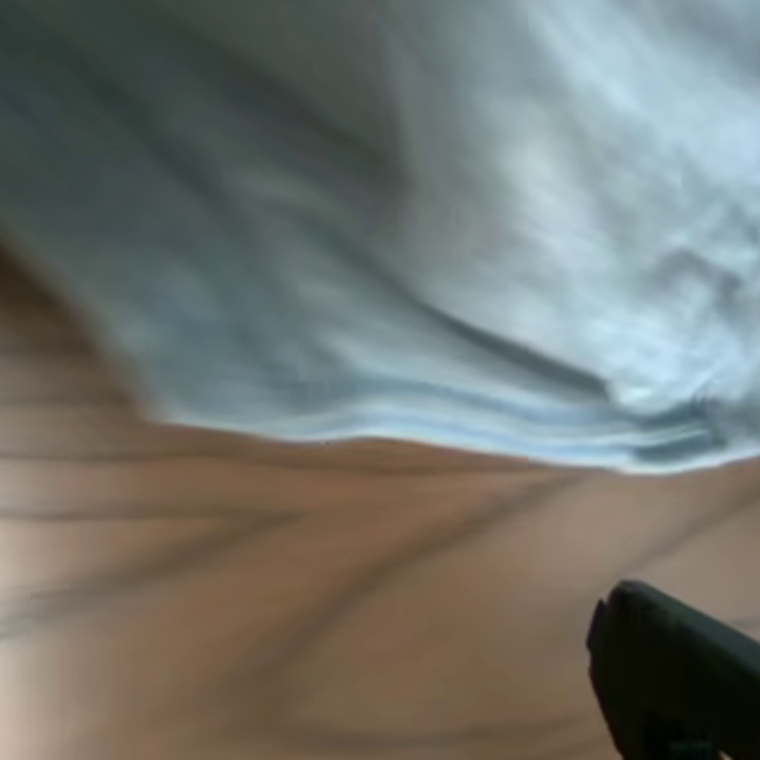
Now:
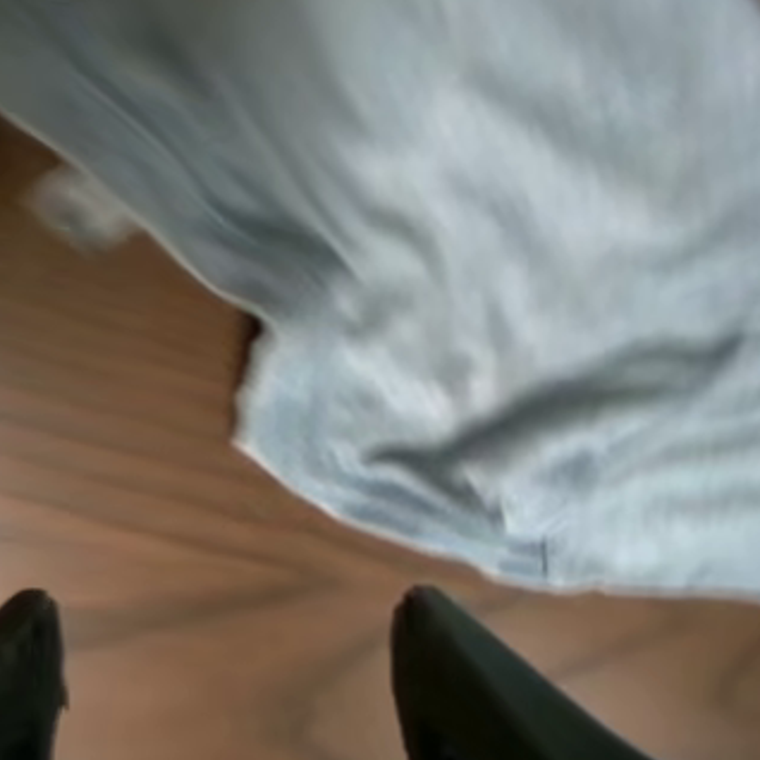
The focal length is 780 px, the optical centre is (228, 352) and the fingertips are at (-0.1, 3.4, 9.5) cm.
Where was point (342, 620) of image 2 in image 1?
[301, 562]
